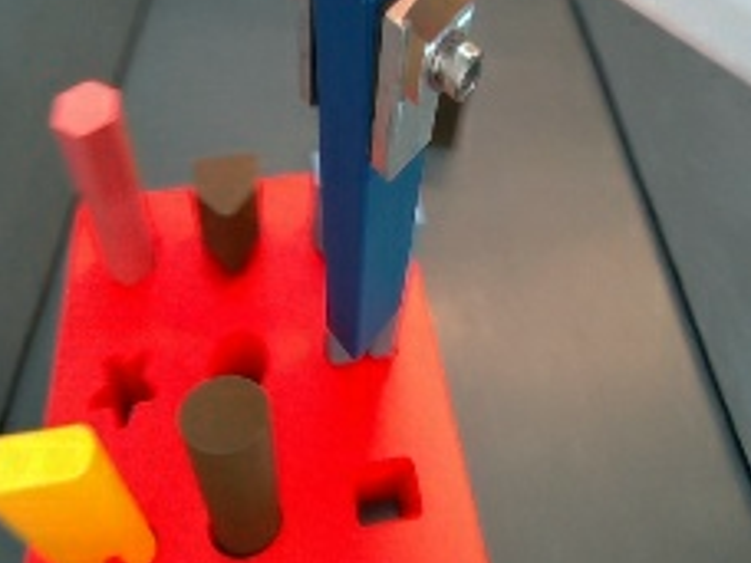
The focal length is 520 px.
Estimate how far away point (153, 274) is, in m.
0.34
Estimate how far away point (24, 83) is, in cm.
41.3
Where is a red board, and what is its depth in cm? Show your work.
Location: (370, 436)
Edge pixels: (51, 403), (446, 403)
Span in the image = 446 − 51 = 395 px
Actual span ≈ 22.8 cm
Distance = focal length × actual span ÷ span in the image = 520 × 22.8 ÷ 395 = 30.0 cm
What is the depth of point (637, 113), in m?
0.49
